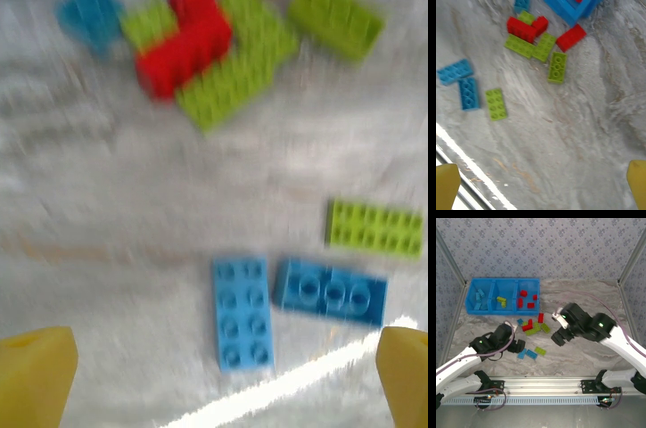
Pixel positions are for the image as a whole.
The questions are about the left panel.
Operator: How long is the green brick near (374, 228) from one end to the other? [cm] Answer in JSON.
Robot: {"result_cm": 6.7}
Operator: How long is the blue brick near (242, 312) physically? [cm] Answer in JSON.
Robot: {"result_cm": 6.4}
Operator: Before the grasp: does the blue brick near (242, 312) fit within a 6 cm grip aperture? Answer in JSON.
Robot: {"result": true}
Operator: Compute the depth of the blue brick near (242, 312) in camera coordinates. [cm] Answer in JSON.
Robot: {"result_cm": 20.4}
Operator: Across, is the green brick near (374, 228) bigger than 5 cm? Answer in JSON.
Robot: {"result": false}
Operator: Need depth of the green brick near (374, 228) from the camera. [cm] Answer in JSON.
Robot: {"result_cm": 23.1}
